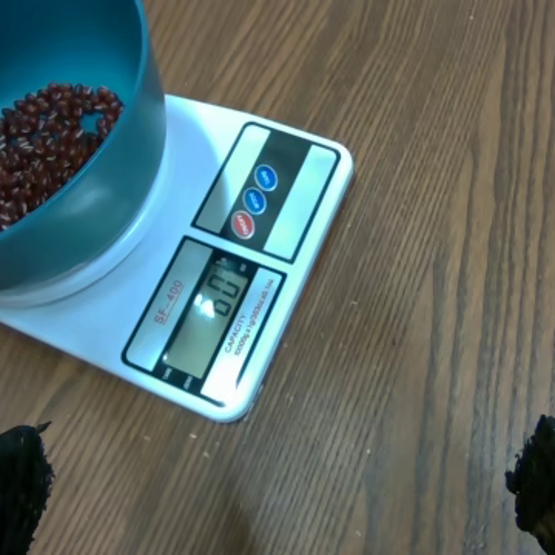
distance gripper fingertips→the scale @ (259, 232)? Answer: The Euclidean distance from the gripper fingertips to the scale @ (259, 232) is 164 mm.
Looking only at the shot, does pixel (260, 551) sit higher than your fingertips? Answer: No.
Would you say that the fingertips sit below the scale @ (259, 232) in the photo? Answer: Yes.
